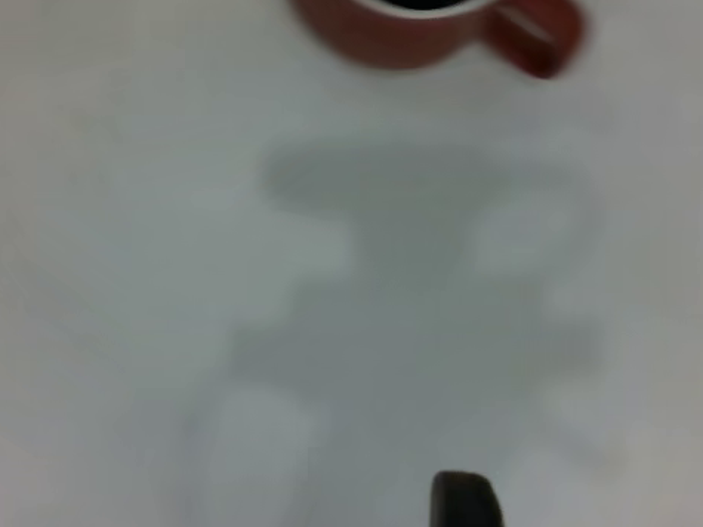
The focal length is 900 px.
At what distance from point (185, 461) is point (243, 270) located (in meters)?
0.091

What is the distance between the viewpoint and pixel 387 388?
416 mm

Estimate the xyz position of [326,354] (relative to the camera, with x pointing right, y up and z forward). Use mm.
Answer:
(-12, -42, 412)

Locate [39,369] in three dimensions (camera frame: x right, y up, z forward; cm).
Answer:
(-13.9, -4.7, 39.5)

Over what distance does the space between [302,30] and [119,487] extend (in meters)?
0.222

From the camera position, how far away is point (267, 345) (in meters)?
0.408

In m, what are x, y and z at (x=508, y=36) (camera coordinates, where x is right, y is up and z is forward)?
(0.069, 0.100, 0.405)

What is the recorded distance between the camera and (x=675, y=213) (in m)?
0.430

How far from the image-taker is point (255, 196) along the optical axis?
40.4 cm

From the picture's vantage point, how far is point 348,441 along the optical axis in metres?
0.415

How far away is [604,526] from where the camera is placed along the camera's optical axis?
0.434 m

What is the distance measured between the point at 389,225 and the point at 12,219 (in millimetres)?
167

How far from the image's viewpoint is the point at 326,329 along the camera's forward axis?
1.348 ft

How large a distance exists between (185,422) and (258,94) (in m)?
0.152

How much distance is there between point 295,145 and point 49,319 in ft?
0.439

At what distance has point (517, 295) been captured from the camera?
422 millimetres

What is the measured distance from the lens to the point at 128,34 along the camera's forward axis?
39.4cm

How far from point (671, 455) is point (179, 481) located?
232mm
